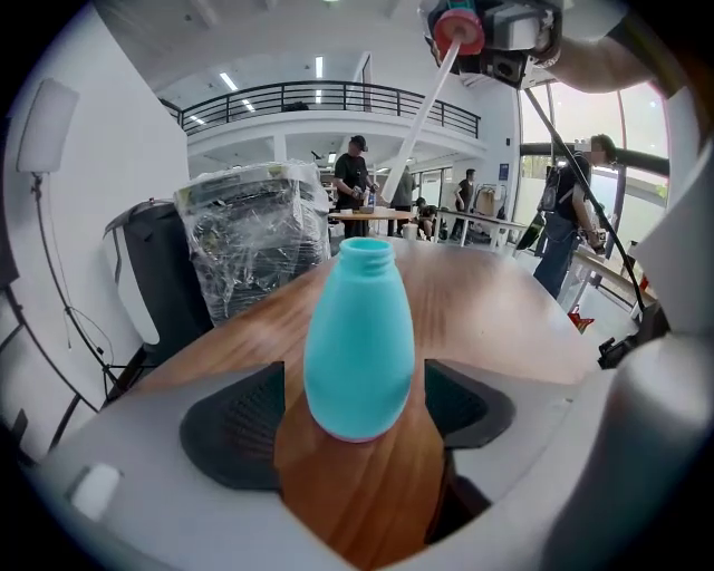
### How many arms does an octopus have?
An octopus has eight arms.

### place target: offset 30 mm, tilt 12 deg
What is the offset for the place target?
The offset is 30 mm.

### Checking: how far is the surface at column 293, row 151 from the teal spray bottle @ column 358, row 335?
4.8 meters

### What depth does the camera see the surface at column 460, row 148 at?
3.2 meters

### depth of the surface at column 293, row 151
3.3 meters

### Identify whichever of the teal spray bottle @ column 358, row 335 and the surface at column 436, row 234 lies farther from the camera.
the surface at column 436, row 234

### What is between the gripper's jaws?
An open turquoise bottle is between the jaws, though it isn't clear whether they are touching it.

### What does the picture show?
A fisheye view of a gripper around a turquoise bottle on a wooden table, in a bright workshop-like room with people working and a balcony behind.

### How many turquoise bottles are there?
There is one turquoise bottle.

